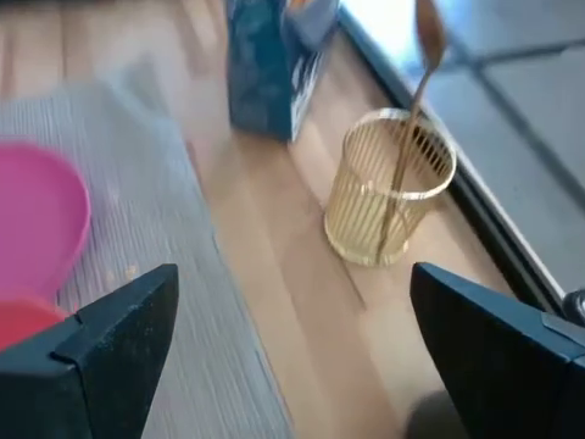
[request] Which of these is nearer to the robot's fingertips: the blue cereal box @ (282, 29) or the thin wooden utensil?
[reply] The thin wooden utensil
